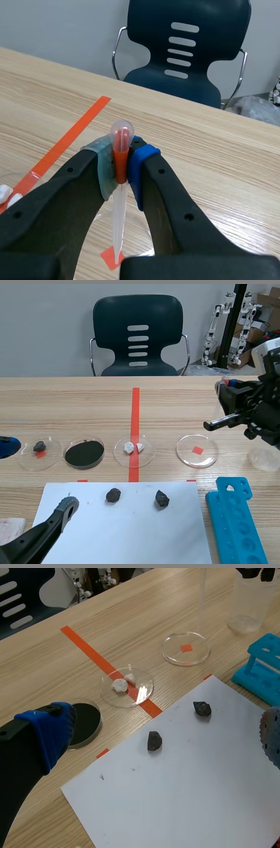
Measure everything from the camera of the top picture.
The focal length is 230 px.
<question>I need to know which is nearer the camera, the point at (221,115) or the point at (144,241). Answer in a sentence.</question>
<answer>The point at (144,241) is closer to the camera.</answer>
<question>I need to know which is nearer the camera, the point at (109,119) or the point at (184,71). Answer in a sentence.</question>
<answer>The point at (109,119) is closer to the camera.</answer>
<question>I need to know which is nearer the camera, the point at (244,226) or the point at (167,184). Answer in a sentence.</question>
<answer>The point at (167,184) is closer to the camera.</answer>
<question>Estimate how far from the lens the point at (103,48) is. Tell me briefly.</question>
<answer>106.7 cm, roughly.</answer>
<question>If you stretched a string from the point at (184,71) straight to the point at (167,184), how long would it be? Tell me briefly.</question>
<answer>Around 100.7 cm, point to point.</answer>
